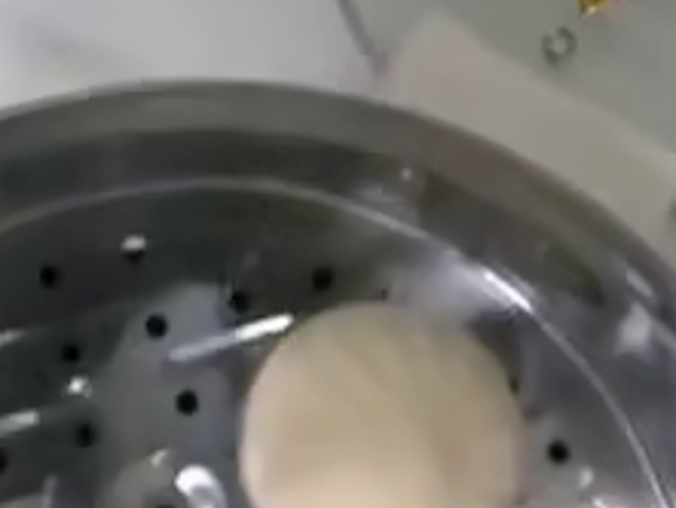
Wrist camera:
Q1. So is point (166, 478) further from the camera than 20 inches, would you say?
A1. no

Q2. Is the camera closer to point (604, 62) than to point (390, 325)?
A2. no

Q3. Can you tell if point (518, 231) is closer to the camera than point (338, 209)?
A3. yes

Q4. 7 inches — is point (334, 231) closer than that to the camera?
A4. no

Q5. Point (215, 160) — depth, in inches? A rough figure will do. Digits only.
A5. 11

Q6. what's the real distance point (166, 478) to point (390, 325)
Answer in inches. A rough figure will do. Digits only.
A6. 3

